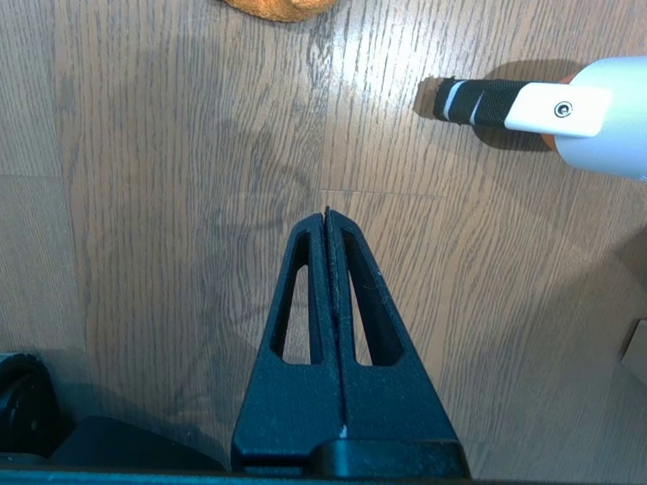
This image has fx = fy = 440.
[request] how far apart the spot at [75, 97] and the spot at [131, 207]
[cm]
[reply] 11.2 centimetres
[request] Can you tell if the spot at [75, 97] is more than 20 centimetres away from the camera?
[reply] yes
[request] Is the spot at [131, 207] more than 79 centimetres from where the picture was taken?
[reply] no
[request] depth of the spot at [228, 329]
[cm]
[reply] Depth: 47.3 centimetres.
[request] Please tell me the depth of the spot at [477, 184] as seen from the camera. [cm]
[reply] I'd estimate 44.0 centimetres.
